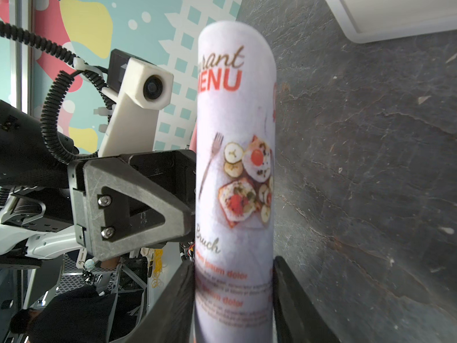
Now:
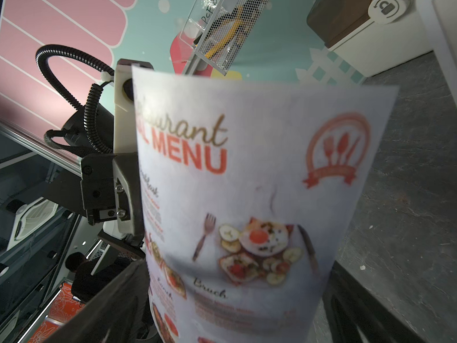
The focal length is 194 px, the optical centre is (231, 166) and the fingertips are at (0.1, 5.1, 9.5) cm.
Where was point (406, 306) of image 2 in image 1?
[295, 195]
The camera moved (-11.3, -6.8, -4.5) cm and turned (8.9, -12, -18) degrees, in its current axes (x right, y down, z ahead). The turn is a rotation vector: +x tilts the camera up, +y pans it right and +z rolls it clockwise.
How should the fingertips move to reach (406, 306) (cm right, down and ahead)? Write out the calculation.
Same point in image 1: (295, 195)
Lens distortion: small
Corrected for the turn = (295, 195) rotated by (-8.9, 12, 18) degrees = (328, 259)
Parallax in x = 328 - 406 = -78 px
Pixels from centre = 328 - 231 = 97 px
Depth = (focal length × move right - pixels from centre × move ahead) / parallax = (194 × (-11.3) - 97 × (-4.5)) / (-78) = (-2192.2 - (-436.5)) / (-78) = -1755.7 / (-78) = 22.5 cm
Right of the camera ≈ 20.4 cm
Down from the camera ≈ 15.3 cm
Offset = (right, down, depth) - fingertips = (20.4, 15.3, 22.5) - (0.1, 5.1, 9.5) = (20.3, 10.2, 13.0) cm
Would the fingertips close on that exact spot? no
